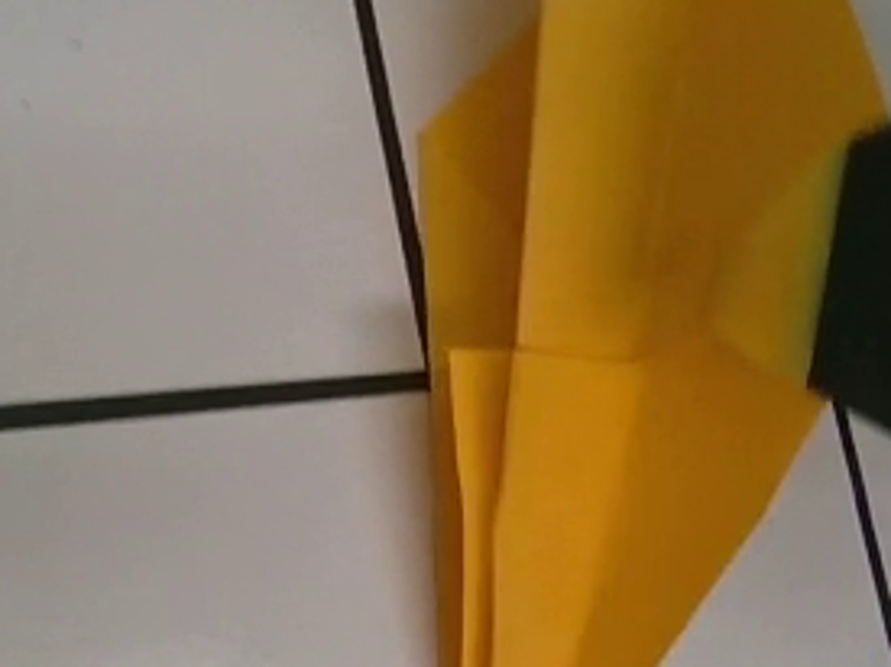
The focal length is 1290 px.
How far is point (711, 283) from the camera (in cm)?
22.1
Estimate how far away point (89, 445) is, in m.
0.186
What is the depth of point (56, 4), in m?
0.198
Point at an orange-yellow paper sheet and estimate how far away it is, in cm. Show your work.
Location: (688, 79)
Edge pixels: (432, 336), (812, 419)
Span in pixels = sqrt((812 - 432)**2 + (419 - 336)**2) = 389 px
True span ~ 6.5 cm
Depth = focal length * true span / span in pixels = 1290 * 6.5 / 389 = 21.6 cm
